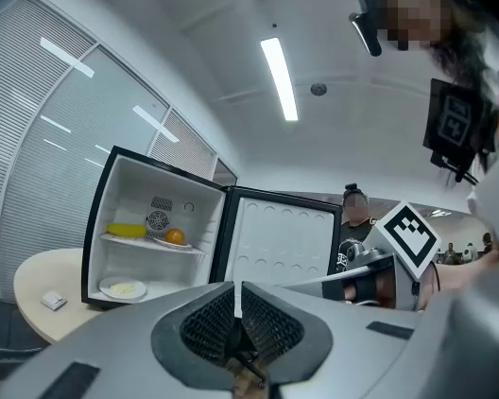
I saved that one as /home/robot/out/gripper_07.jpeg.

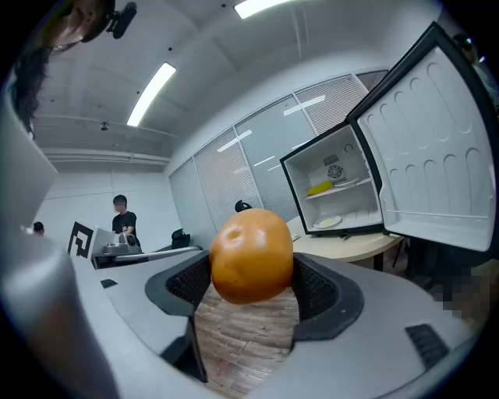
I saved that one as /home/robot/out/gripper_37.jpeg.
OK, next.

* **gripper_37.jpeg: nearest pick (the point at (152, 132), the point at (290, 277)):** the point at (290, 277)
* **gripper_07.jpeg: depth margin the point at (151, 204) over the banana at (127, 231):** 5.1 inches
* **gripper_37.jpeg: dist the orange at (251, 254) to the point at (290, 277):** 1.6 inches
